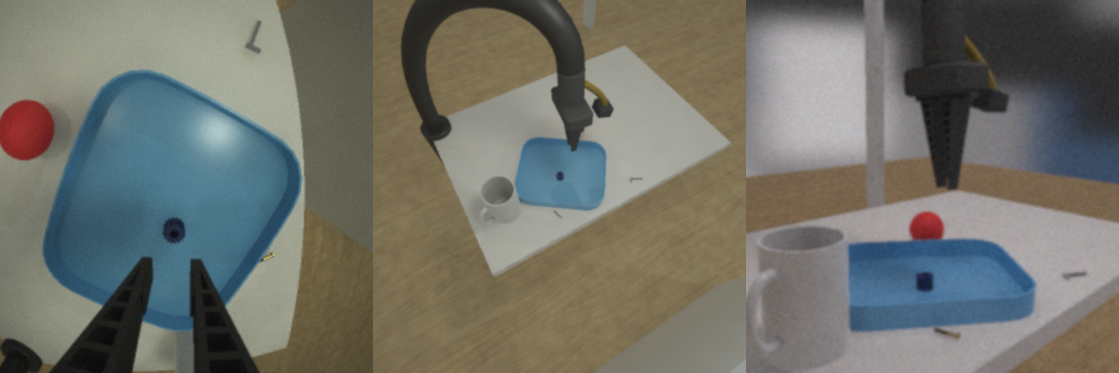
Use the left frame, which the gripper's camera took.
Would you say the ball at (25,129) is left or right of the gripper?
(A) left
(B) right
A
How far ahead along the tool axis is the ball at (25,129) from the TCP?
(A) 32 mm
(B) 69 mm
B
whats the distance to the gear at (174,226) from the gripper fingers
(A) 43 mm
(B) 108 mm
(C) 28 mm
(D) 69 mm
B
